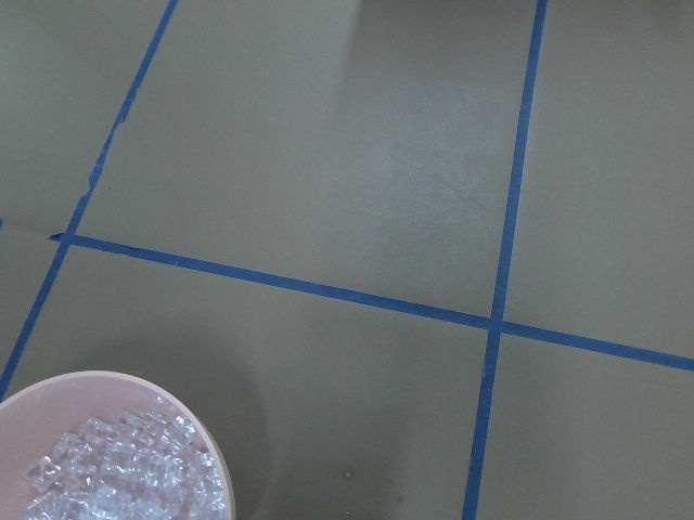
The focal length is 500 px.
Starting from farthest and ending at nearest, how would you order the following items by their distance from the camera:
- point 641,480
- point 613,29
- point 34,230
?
point 613,29 → point 34,230 → point 641,480

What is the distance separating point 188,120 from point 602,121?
41.5 centimetres

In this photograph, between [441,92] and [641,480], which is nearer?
[641,480]

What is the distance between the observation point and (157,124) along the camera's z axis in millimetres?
518

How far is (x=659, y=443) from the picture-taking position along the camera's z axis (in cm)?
39.2

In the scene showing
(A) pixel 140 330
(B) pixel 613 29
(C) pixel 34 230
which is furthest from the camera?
(B) pixel 613 29

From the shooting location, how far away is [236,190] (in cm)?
48.7

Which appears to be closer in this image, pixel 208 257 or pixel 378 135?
pixel 208 257

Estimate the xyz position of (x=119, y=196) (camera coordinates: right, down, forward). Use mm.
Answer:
(-224, -61, 492)

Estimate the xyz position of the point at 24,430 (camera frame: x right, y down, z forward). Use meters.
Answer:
(-0.233, 0.124, 0.359)

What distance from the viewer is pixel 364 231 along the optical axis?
0.465 meters

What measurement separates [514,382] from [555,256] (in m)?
0.120

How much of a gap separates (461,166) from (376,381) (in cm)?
21.9

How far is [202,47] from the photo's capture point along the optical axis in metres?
0.549

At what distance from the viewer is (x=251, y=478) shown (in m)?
0.399

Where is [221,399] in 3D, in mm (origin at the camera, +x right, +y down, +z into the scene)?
(-106, 118, 421)

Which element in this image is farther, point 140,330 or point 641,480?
point 140,330

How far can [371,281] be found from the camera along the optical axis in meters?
0.449

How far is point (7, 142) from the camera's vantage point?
0.521 meters

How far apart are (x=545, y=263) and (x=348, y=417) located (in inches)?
8.60

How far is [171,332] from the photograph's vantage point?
0.443 metres

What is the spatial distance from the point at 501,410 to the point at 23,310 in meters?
0.431

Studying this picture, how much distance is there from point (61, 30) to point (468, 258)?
0.520 metres
